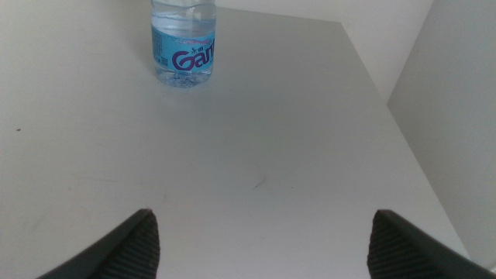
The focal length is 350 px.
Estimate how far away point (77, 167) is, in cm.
28.2
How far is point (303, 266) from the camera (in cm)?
23.6
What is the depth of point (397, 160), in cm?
34.2
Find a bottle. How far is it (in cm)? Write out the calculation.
Location: (183, 18)
Opposite edges: (153, 43), (214, 43)
Apparent size = 214 − 153 = 61 px
Physical size ≈ 6.3 cm
Distance from the camera = focal length × physical size / apparent size = 350 × 6.3 / 61 = 36.1 cm
